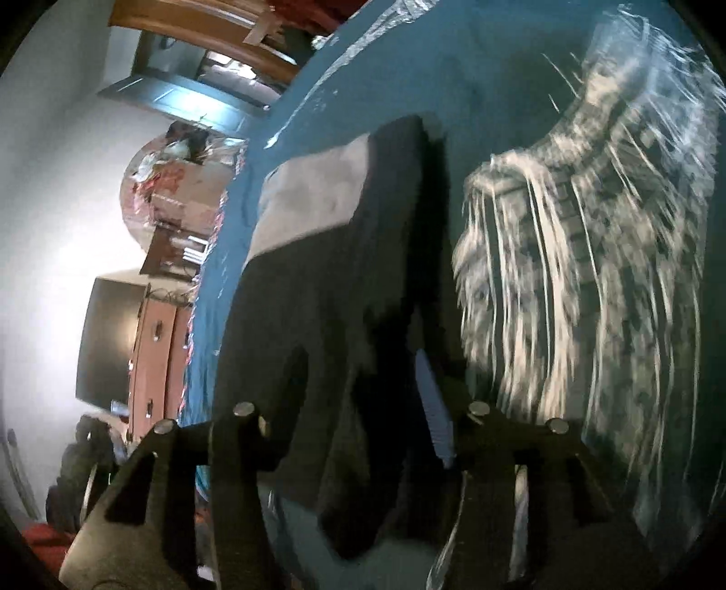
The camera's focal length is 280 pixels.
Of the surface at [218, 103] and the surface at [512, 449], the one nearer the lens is the surface at [512, 449].
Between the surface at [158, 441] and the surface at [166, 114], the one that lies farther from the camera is the surface at [166, 114].
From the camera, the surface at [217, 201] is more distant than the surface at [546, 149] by 149 cm.
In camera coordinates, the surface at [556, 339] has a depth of 9 cm.
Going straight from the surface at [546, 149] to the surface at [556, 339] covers 9 cm.
